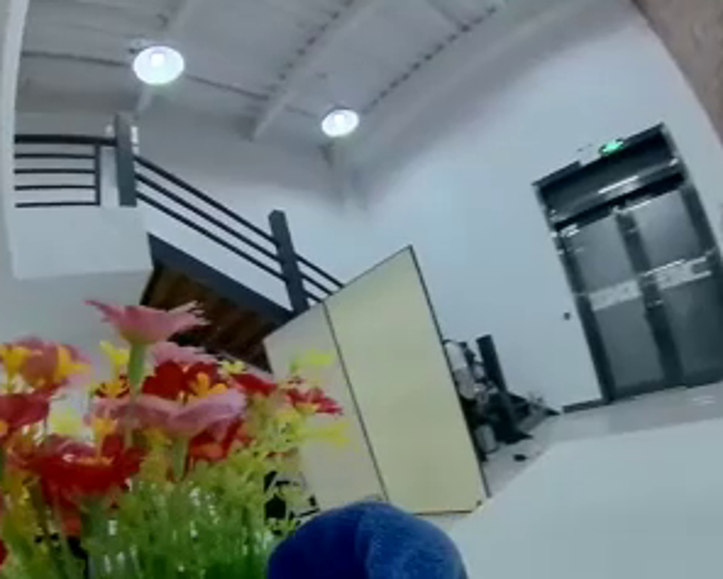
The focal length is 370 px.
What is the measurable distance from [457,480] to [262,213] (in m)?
4.803

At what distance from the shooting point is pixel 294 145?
22.692 feet

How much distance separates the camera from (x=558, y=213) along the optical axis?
195.25 inches

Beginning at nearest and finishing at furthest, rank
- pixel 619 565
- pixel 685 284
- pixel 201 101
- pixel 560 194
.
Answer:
pixel 619 565
pixel 685 284
pixel 560 194
pixel 201 101

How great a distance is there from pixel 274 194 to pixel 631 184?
202.32 inches

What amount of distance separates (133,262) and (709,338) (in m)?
6.312

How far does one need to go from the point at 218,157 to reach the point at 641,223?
5.992 meters

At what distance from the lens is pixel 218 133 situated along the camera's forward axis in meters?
5.890

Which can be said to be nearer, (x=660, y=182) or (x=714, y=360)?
(x=714, y=360)

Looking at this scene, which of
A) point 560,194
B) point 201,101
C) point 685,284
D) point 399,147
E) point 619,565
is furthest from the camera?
point 399,147

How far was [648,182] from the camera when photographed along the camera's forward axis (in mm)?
4116

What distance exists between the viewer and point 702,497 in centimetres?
18.0

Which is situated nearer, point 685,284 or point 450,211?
point 685,284

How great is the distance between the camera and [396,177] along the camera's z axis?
21.960 ft

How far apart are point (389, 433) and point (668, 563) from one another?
8.678ft

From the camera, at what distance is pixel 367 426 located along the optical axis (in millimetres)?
2767

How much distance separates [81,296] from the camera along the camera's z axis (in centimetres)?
294.9

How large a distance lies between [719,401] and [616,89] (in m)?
4.190

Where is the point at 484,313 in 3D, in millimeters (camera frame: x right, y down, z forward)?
(1894, 320, 5545)

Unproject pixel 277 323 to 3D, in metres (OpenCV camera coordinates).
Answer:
(-0.912, 0.346, 4.019)

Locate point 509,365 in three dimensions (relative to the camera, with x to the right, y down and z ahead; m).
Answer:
(2.243, 1.072, 5.236)

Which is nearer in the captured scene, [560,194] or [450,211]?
[560,194]

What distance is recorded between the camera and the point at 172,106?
5541 mm
